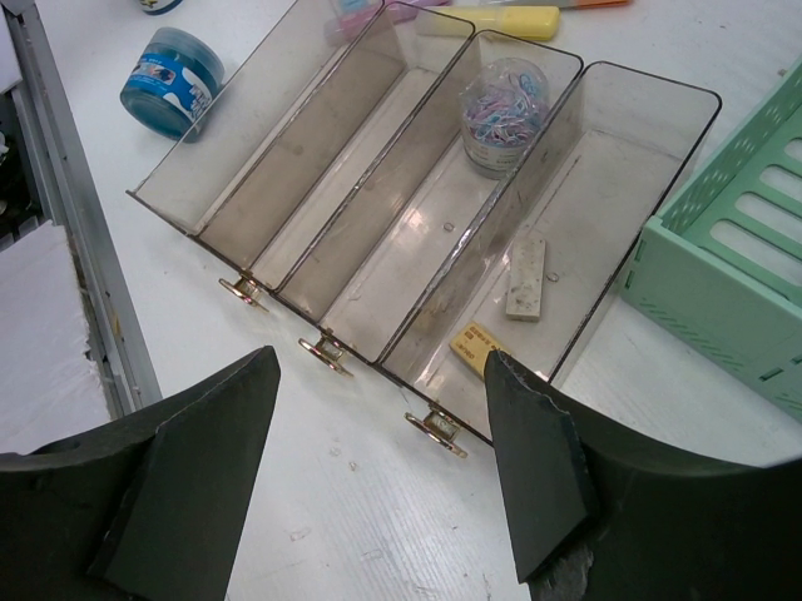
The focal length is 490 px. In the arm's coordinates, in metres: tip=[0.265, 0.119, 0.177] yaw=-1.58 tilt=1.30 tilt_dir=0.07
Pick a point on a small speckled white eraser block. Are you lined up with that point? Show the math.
Small speckled white eraser block: at (528, 257)
Spot straight below the gripper: (447, 429)
Gap right in the image ≈ 0.051 m
Gap up in the image ≈ 0.107 m
Image right, in the arm's axes = (cos(yaw), sin(yaw)) = (cos(-1.58), sin(-1.58)) = (-0.009, -1.000)
Image up, in the arm's axes = (-sin(yaw), cos(yaw)) = (1.000, -0.009)
Move = gap right × image right + gap up × image up = 0.051 × (-0.009, -1.000) + 0.107 × (1.000, -0.009) = (0.107, -0.052) m
Target = tip + move = (0.265, 0.119) + (0.107, -0.052) = (0.372, 0.067) m
Distance to move = √(0.107² + (-0.052)²) = 0.119 m
Lined up (within 0.02 m)? 0.119 ≥ 0.02, so no
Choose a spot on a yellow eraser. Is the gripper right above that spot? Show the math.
Yellow eraser: at (474, 343)
Spot straight below the gripper: (447, 429)
Gap right in the image ≈ 0.015 m
Gap up in the image ≈ 0.054 m
Image right, in the arm's axes = (cos(yaw), sin(yaw)) = (cos(-1.58), sin(-1.58)) = (-0.009, -1.000)
Image up, in the arm's axes = (-sin(yaw), cos(yaw)) = (1.000, -0.009)
Move = gap right × image right + gap up × image up = 0.015 × (-0.009, -1.000) + 0.054 × (1.000, -0.009) = (0.054, -0.015) m
Target = tip + move = (0.265, 0.119) + (0.054, -0.015) = (0.319, 0.104) m
Distance to move = √(0.054² + (-0.015)²) = 0.056 m
Lined up (within 0.02 m)? 0.056 ≥ 0.02, so no
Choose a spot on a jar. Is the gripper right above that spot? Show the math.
Jar: at (173, 82)
Spot straight below the gripper: (447, 429)
Gap right in the image ≈ -0.220 m
Gap up in the image ≈ 0.288 m
Image right, in the arm's axes = (cos(yaw), sin(yaw)) = (cos(-1.58), sin(-1.58)) = (-0.009, -1.000)
Image up, in the arm's axes = (-sin(yaw), cos(yaw)) = (1.000, -0.009)
Move = gap right × image right + gap up × image up = -0.220 × (-0.009, -1.000) + 0.288 × (1.000, -0.009) = (0.290, 0.217) m
Target = tip + move = (0.265, 0.119) + (0.290, 0.217) = (0.555, 0.336) m
Distance to move = √(0.290² + 0.217²) = 0.362 m
Lined up (within 0.02 m)? 0.362 ≥ 0.02, so no
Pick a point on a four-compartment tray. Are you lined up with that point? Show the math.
Four-compartment tray: at (327, 180)
Spot straight below the gripper: (447, 429)
Gap right in the image ≈ -0.095 m
Gap up in the image ≈ 0.201 m
Image right, in the arm's axes = (cos(yaw), sin(yaw)) = (cos(-1.58), sin(-1.58)) = (-0.009, -1.000)
Image up, in the arm's axes = (-sin(yaw), cos(yaw)) = (1.000, -0.009)
Move = gap right × image right + gap up × image up = -0.095 × (-0.009, -1.000) + 0.201 × (1.000, -0.009) = (0.202, 0.093) m
Target = tip + move = (0.265, 0.119) + (0.202, 0.093) = (0.467, 0.212) m
Distance to move = √(0.202² + 0.093²) = 0.222 m
Lined up (within 0.02 m)? 0.222 ≥ 0.02, so no
